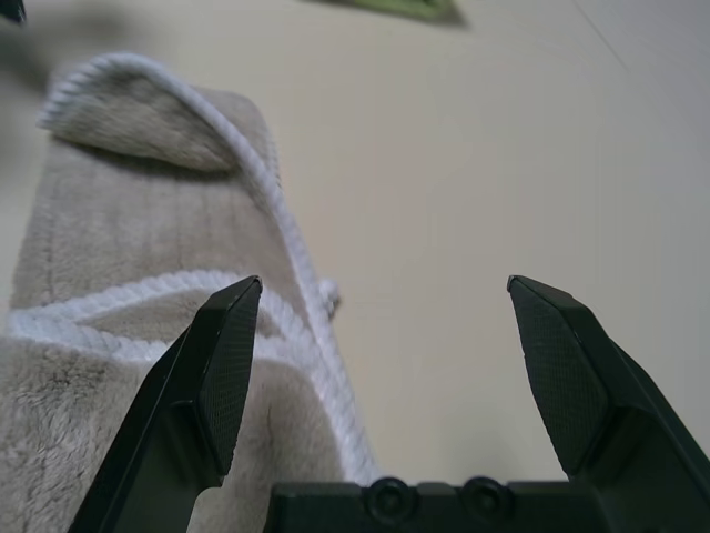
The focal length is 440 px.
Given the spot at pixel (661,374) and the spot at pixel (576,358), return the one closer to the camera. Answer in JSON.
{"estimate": "spot at pixel (576,358)"}
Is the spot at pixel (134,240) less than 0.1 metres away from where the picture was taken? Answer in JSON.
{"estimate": false}
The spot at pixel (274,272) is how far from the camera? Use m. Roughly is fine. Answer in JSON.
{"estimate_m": 0.20}
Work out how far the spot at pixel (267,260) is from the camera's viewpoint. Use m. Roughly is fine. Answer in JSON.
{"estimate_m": 0.21}
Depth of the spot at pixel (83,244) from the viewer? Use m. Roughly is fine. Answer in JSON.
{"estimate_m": 0.19}
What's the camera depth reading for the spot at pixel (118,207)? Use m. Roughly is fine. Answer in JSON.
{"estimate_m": 0.21}
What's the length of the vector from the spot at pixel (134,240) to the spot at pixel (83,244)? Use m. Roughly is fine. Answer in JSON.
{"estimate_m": 0.02}
